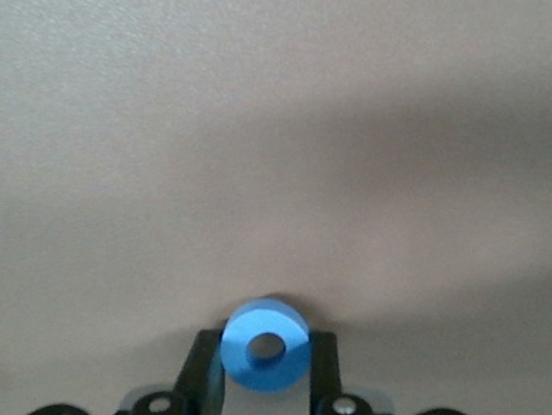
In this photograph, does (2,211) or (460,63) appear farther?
(2,211)

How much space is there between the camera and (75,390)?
0.597 feet

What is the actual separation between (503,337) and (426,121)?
0.224 ft

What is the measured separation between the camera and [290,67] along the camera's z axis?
0.485 ft

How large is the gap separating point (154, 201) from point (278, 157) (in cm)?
3.9

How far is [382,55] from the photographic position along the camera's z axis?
14.4 cm

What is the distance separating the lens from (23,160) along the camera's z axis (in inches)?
6.46

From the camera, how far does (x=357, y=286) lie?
162 millimetres

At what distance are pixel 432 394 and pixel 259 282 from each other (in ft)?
0.20

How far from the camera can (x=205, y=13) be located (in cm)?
14.7

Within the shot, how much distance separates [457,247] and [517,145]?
0.03m

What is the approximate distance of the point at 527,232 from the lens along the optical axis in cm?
15.2

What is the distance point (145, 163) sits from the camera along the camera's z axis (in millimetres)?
160

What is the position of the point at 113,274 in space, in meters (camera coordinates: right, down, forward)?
(-0.049, 0.020, 0.170)

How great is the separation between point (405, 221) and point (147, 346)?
88 mm

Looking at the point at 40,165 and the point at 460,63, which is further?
the point at 40,165

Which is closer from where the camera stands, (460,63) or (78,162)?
(460,63)

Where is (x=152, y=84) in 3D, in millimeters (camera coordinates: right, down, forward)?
(-35, -35, 154)

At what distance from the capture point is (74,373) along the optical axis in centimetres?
18.0

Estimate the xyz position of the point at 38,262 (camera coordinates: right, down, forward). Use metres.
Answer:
(-0.072, 0.016, 0.172)
